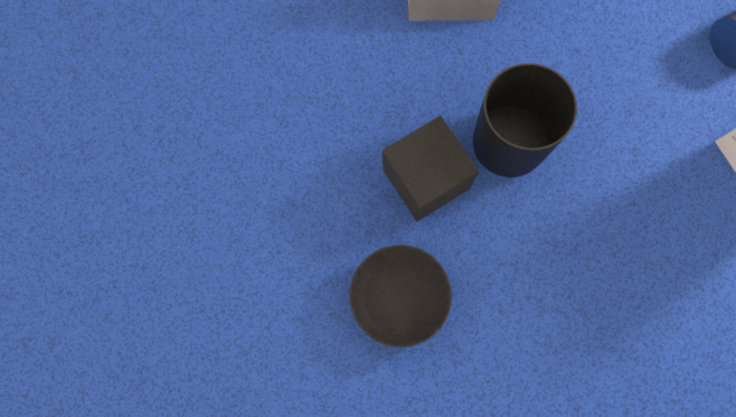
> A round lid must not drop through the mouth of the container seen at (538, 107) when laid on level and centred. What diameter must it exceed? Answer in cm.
6.6 centimeters
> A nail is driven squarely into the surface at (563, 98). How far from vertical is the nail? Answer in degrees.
89°
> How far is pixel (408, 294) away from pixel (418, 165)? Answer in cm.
10.8 centimeters
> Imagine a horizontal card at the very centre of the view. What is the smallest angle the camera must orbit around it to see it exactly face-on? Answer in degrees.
13°
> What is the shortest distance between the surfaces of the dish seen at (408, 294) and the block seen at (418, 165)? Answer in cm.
2.6 centimeters
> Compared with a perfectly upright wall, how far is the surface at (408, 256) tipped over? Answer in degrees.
36°
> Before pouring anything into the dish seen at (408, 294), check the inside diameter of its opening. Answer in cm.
7.9 centimeters
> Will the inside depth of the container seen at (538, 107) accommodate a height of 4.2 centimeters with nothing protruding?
Yes
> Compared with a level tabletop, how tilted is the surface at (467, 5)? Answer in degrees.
90°
